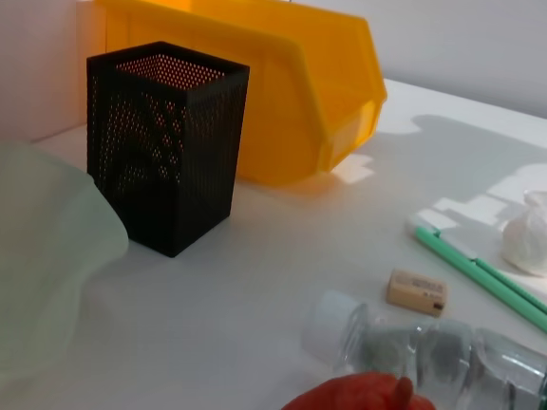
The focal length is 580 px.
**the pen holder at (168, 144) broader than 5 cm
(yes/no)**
Yes

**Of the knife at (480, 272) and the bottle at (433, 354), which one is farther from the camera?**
The knife

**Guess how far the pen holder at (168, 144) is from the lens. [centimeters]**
32.9 cm

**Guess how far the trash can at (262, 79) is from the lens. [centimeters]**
41.7 cm

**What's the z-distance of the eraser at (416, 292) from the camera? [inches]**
13.3 in

